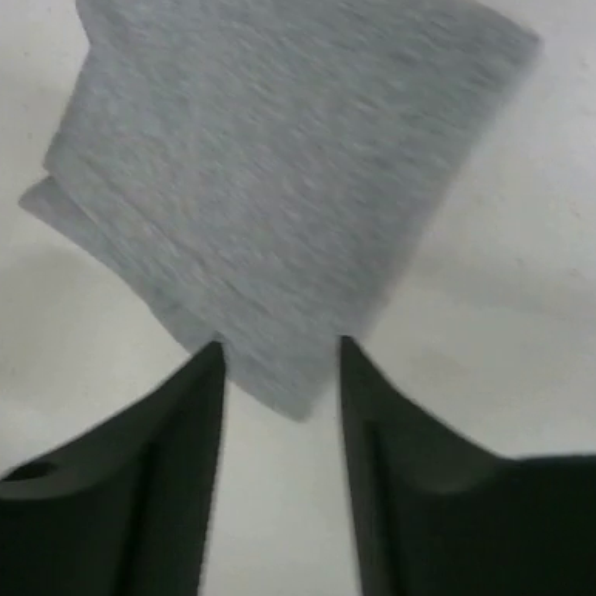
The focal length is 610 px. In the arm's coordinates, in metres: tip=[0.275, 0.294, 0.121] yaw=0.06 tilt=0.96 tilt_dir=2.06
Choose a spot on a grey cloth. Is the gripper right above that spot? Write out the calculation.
Grey cloth: pixel (283, 99)
Going straight down, the gripper lands at: (422, 316)
Error right in the picture ≈ -0.058 m
Error up in the picture ≈ 0.091 m
Picture right, in the arm's axes = (cos(yaw), sin(yaw)) = (cos(0.06), sin(0.06)) = (0.998, 0.060)
Picture up, in the arm's axes = (-sin(yaw), cos(yaw)) = (-0.060, 0.998)
Move = error right × picture right + error up × picture up = -0.058 × (0.998, 0.060) + 0.091 × (-0.060, 0.998) = (-0.063, 0.087) m
Target = tip + move = (0.275, 0.294) + (-0.063, 0.087) = (0.212, 0.381) m
Length of the move = √((-0.063)² + 0.087²) = 0.107 m
Lined up (within 0.02 m)? 0.107 ≥ 0.02, so no
